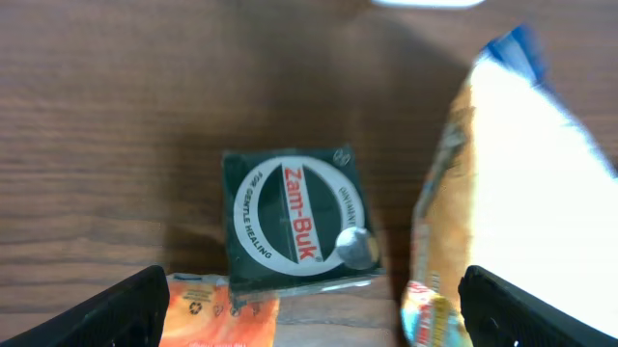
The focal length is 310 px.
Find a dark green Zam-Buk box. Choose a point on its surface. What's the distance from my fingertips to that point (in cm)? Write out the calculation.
Where the fingertips would meet: pixel (308, 285), depth ~ 9.5 cm
Dark green Zam-Buk box: pixel (301, 242), depth ~ 12.4 cm
Forward = object depth - fingertip depth = 12.4 - 9.5 = 2.9 cm
Right of the fingertips ~ -0.3 cm
Down from the fingertips ~ -0.7 cm
Distance = sqrt(forward**2 + right**2 + down**2) = sqrt(2.9**2 + (-0.3)**2 + (-0.7)**2) = 3.0 cm
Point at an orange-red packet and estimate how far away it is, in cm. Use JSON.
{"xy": [205, 322], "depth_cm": 12.2}
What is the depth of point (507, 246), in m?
0.11
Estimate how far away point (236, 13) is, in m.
0.18
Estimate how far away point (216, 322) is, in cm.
12.3
